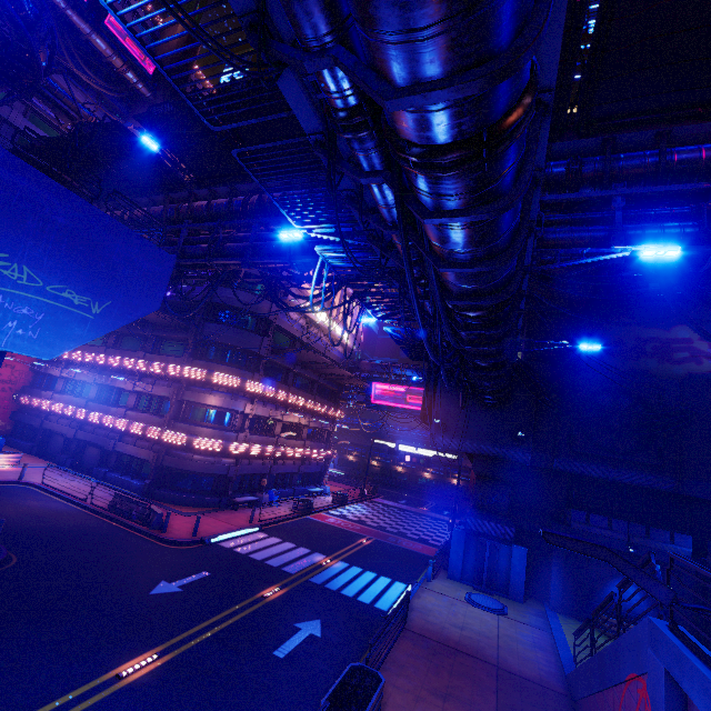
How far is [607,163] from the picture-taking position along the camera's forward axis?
12.2 meters

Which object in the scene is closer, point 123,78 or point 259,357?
point 259,357

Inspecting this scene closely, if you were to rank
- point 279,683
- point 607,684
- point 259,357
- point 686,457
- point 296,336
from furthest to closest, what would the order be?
point 296,336, point 259,357, point 686,457, point 279,683, point 607,684

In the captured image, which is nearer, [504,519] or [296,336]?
[504,519]

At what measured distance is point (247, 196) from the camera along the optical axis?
19031mm

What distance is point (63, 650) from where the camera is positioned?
378 inches

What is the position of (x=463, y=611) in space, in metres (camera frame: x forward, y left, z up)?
(16.56, -5.05, -11.93)

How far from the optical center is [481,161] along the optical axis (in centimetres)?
434

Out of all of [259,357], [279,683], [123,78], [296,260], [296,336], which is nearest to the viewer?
[279,683]

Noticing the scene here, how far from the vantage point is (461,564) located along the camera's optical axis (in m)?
20.5

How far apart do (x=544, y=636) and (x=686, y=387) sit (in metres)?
15.1

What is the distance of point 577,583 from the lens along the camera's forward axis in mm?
18500

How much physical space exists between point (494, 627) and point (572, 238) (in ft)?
53.7

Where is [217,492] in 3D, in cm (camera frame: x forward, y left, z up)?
(2591, 1008, -1000)

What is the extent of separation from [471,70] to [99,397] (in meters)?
36.2

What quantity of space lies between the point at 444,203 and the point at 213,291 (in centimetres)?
1690

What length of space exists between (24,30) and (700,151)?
27416mm

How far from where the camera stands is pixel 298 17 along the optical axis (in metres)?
3.99

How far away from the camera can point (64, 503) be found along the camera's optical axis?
2091cm

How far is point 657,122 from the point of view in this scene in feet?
38.8

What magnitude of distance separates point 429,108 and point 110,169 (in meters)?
24.3

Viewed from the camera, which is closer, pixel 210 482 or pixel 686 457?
pixel 686 457

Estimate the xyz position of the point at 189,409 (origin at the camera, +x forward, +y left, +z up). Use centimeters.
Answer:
(2647, 1237, -401)
